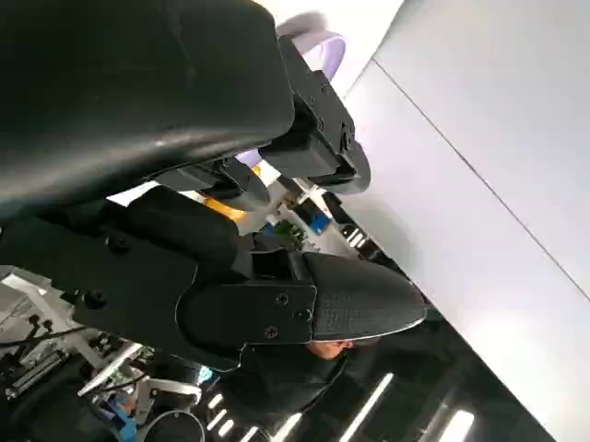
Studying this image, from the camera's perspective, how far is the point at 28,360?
100.06 inches

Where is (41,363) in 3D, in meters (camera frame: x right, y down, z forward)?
(-1.836, 1.004, 2.544)

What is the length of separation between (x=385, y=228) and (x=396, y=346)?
314.9cm

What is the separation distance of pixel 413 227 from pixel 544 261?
246mm

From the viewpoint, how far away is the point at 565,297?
2.034ft

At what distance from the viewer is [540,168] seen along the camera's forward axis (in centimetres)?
52.0

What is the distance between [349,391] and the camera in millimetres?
3794

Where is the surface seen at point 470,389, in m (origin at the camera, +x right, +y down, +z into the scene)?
(1.454, 1.428, 3.066)

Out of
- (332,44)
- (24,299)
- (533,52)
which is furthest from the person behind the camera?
(24,299)

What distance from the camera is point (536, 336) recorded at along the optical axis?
2.358 feet

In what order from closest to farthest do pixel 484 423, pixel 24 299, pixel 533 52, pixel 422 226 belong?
1. pixel 533 52
2. pixel 422 226
3. pixel 24 299
4. pixel 484 423

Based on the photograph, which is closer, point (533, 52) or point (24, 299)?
point (533, 52)

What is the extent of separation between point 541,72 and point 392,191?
347 millimetres

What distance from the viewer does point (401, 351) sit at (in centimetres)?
358.4

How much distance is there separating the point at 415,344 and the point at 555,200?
10.839ft

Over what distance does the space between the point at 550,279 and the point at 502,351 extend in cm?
27.2

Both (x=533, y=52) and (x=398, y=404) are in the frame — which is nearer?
(x=533, y=52)

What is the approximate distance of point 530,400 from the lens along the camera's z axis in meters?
0.846

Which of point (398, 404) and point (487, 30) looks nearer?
point (487, 30)

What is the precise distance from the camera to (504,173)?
563 mm

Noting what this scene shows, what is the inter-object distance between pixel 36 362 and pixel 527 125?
3.245m

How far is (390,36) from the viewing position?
0.561m

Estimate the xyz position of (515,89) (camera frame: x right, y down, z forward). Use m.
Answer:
(0.290, -0.179, 0.482)
